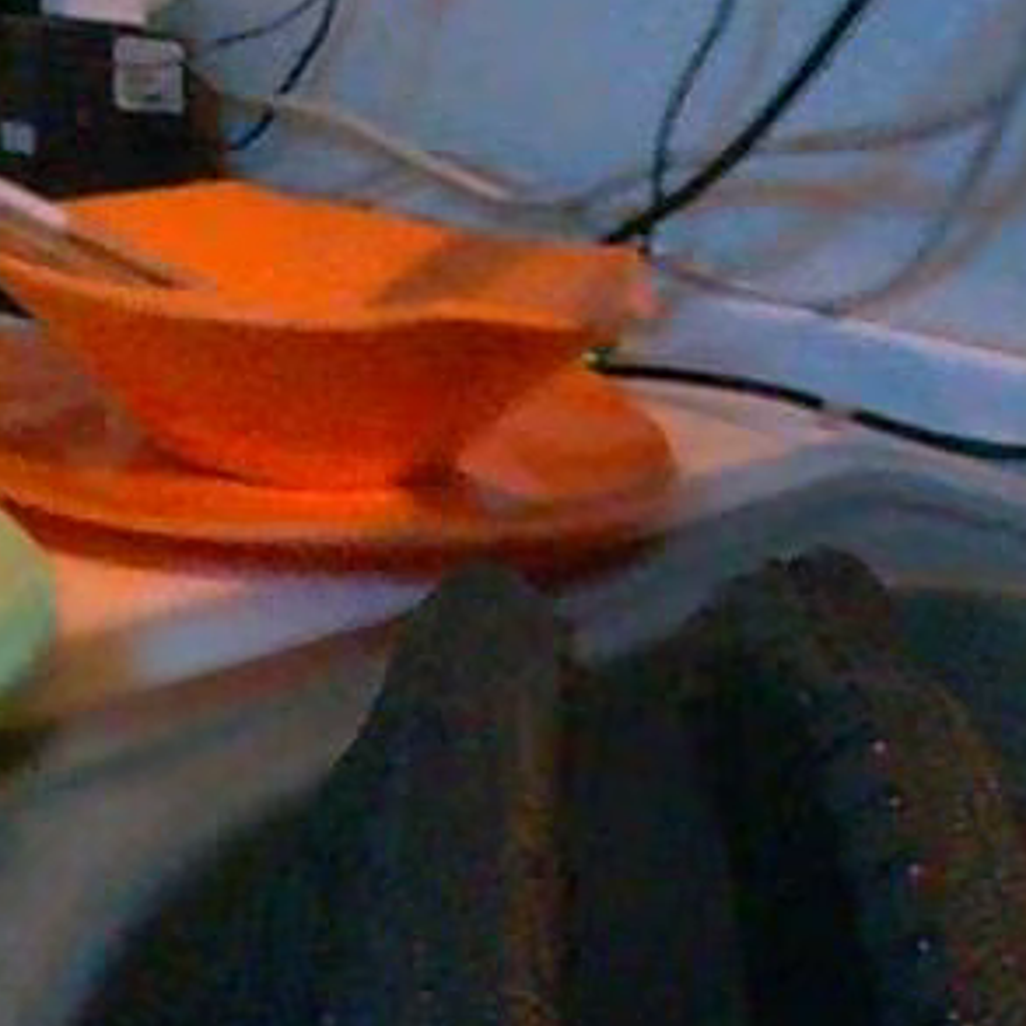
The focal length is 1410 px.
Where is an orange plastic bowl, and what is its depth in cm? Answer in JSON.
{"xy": [355, 341], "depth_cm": 30.3}
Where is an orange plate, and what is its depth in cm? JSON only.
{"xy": [565, 474], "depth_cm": 38.3}
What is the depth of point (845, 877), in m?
0.071
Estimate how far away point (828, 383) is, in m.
0.503
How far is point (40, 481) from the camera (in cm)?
32.1
